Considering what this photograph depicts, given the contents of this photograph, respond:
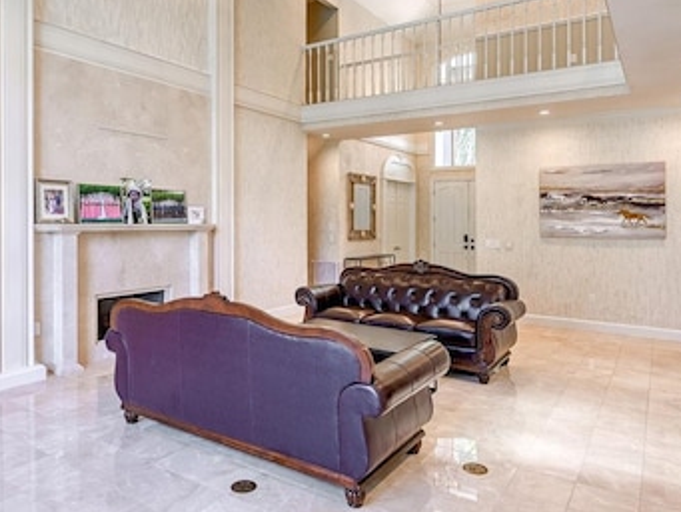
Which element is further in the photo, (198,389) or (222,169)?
(222,169)

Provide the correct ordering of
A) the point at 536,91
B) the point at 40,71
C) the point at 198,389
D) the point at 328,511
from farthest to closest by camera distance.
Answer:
the point at 536,91, the point at 40,71, the point at 198,389, the point at 328,511

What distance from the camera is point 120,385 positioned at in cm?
363

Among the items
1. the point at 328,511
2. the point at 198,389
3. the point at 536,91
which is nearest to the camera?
the point at 328,511

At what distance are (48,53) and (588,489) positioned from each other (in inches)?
201

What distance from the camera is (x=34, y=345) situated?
463cm

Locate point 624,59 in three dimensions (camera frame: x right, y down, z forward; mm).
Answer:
(2267, -1591, 4401)

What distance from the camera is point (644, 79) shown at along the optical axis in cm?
500

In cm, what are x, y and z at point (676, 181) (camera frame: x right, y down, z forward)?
(382, -88, 640)

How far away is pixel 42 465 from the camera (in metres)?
2.96

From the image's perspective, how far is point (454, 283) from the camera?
529cm

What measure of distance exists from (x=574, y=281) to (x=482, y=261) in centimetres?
116

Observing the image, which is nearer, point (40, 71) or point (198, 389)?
point (198, 389)

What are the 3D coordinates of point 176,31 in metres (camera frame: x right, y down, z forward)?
(-1.82, -2.49, 5.76)

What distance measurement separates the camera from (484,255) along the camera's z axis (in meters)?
7.53

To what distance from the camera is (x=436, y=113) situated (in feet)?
21.4

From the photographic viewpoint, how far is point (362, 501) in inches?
103

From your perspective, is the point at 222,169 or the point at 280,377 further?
the point at 222,169

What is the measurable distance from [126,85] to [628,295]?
6135 mm

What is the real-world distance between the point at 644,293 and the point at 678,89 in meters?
2.39

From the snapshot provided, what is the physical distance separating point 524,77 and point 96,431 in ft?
17.3

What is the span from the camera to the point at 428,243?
1099 centimetres

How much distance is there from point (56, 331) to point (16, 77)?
7.15 feet
